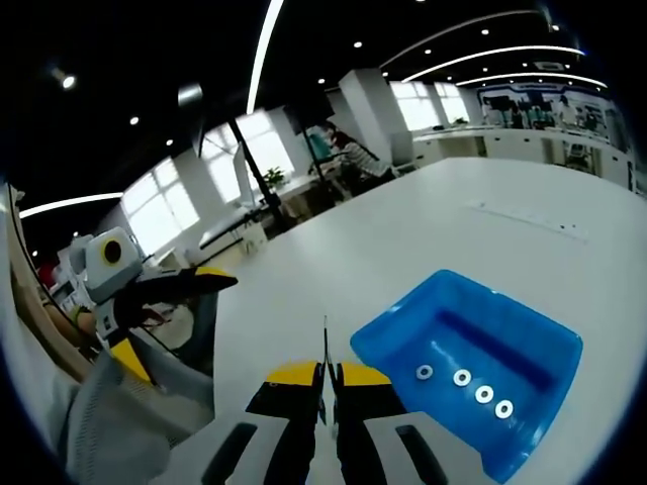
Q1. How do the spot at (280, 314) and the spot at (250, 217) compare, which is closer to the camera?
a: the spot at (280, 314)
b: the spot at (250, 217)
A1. a

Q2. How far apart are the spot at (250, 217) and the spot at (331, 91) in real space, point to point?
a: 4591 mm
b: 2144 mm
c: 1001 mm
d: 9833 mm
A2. a

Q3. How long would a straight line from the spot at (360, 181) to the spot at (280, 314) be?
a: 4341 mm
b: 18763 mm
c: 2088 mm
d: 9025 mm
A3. c

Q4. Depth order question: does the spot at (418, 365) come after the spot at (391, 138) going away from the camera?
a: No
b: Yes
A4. a

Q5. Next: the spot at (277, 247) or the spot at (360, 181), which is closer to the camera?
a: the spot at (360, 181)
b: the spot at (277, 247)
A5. b

